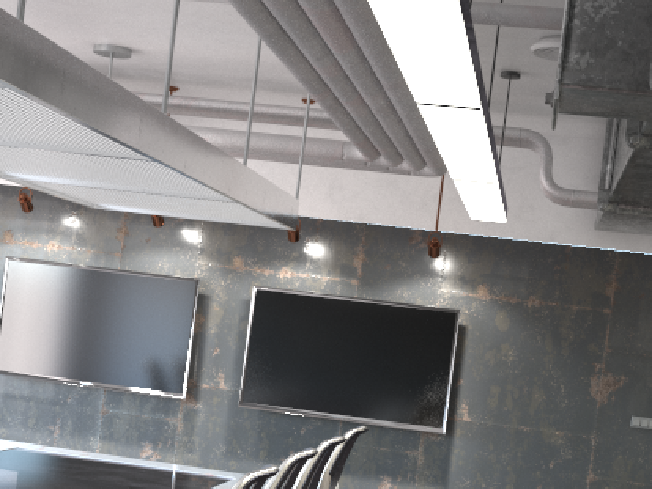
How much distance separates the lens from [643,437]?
1048cm

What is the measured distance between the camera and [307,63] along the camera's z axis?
243 inches

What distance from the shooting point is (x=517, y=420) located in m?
10.6

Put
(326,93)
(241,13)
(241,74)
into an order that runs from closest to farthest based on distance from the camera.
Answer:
(241,13) < (326,93) < (241,74)

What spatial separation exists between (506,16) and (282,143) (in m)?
3.20

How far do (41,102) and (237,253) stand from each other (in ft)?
21.9

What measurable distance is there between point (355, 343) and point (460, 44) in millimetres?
7254

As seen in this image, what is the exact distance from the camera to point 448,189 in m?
10.8

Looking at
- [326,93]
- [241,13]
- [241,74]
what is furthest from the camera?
[241,74]

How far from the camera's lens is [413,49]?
3713 millimetres

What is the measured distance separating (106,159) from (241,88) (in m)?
4.22

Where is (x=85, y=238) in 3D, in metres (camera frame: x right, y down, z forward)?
(-1.94, -0.05, 11.24)

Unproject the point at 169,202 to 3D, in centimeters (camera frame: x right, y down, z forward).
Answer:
(-91, -24, 814)

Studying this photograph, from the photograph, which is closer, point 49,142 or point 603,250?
point 49,142

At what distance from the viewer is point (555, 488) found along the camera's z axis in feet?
34.6

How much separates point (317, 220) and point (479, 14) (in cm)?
485

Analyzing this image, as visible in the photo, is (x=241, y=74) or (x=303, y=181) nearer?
(x=241, y=74)

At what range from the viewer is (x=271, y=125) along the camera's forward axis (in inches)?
436

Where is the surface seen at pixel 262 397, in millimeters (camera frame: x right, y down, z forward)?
(-496, 1189, 10798)

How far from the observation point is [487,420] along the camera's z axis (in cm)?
1066

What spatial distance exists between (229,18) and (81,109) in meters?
3.29

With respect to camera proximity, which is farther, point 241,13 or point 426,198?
point 426,198

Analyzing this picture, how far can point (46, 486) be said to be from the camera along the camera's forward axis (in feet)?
22.4
